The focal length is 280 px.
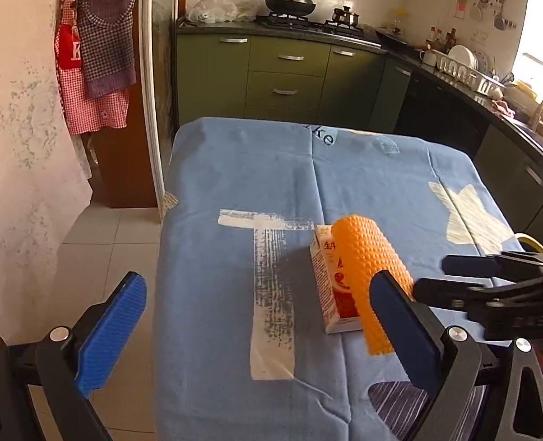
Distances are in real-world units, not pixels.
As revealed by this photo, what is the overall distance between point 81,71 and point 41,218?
51.1 cm

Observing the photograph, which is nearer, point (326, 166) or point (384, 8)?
point (326, 166)

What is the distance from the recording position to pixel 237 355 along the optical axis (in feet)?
0.73

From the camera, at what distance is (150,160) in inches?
41.42

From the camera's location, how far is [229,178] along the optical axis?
1.274 ft

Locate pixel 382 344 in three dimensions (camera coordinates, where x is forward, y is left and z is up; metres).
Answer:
(0.188, -0.086, -0.097)

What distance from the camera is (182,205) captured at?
0.34 m

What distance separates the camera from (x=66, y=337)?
2.41 inches

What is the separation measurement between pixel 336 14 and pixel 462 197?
1570mm

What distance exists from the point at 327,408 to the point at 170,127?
1.46 metres

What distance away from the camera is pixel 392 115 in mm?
1486

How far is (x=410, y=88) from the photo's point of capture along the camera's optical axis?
50.51 inches

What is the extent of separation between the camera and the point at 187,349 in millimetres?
220

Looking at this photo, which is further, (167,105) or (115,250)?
(167,105)

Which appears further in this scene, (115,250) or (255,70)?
(255,70)

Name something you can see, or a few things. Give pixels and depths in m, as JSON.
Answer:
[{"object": "small red-and-white milk carton", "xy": [329, 286], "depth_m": 0.250}]

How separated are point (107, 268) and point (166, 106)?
2.675 ft

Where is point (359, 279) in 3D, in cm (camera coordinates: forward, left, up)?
(22.4, -7.5, -5.0)
